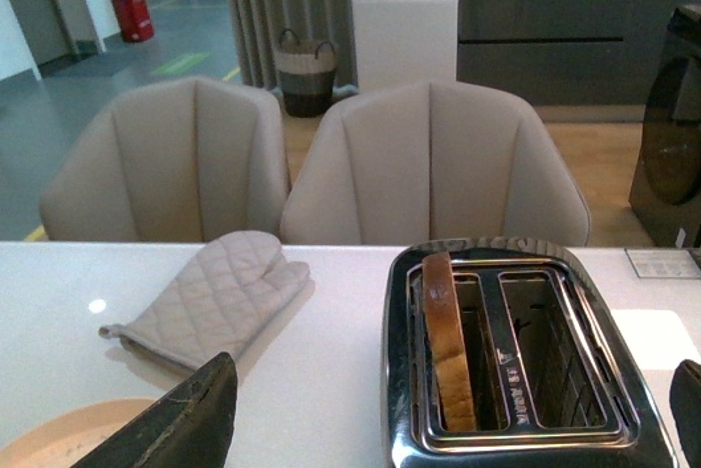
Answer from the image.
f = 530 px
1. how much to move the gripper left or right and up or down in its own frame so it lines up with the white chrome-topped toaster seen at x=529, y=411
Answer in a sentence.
In the gripper's frame, pointing the fingers straight at the white chrome-topped toaster seen at x=529, y=411 calls for a shift of 5.7 centimetres to the right and 14.7 centimetres down.
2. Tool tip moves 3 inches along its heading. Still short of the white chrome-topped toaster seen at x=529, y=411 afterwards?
Yes.
